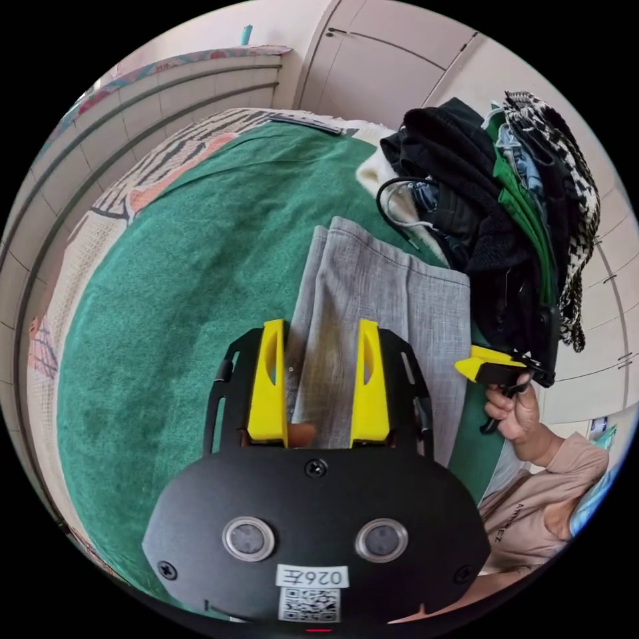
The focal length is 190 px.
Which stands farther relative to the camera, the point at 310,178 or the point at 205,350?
the point at 310,178

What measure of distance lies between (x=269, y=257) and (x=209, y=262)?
0.080m

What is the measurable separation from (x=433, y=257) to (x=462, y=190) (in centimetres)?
15.4

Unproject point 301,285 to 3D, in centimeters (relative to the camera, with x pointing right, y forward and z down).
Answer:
(-2.4, 22.3, -4.8)

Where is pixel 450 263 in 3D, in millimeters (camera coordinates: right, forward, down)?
(254, 306, -122)

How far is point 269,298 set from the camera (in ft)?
0.728

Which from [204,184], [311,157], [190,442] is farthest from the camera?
[311,157]

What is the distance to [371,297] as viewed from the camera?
0.778ft

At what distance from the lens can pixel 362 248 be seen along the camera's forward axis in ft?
0.795

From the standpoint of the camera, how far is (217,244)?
214 mm

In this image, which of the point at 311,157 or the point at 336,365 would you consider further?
the point at 311,157

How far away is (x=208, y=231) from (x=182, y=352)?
0.162 meters

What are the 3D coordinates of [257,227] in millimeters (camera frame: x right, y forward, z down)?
(-91, 242, -141)

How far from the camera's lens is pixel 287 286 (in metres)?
0.229

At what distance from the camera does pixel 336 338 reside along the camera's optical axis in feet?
0.693

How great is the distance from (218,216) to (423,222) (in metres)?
0.349

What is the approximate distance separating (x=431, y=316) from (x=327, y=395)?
0.646 ft

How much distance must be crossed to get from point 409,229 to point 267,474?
0.405m

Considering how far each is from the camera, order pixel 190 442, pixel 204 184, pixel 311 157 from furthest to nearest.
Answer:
1. pixel 311 157
2. pixel 204 184
3. pixel 190 442

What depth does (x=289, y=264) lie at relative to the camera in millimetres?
238

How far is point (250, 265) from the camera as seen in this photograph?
0.748 ft

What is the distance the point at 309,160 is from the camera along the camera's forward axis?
1.014 feet

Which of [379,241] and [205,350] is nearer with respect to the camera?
[205,350]
